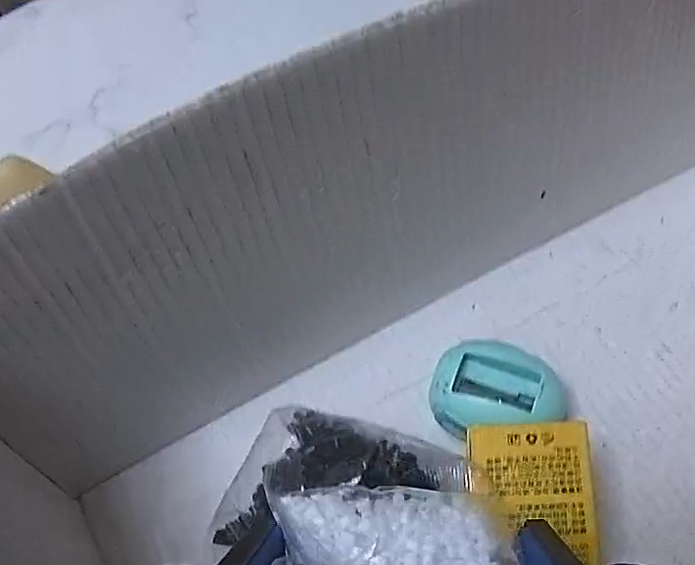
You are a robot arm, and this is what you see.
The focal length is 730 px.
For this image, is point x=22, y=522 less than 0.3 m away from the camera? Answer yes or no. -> Yes
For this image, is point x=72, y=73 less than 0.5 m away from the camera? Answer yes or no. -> Yes
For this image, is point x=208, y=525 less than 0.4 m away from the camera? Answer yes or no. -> Yes
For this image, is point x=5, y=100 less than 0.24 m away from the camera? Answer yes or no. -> No
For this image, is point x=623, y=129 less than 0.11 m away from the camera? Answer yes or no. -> No
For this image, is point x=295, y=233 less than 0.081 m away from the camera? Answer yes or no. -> No
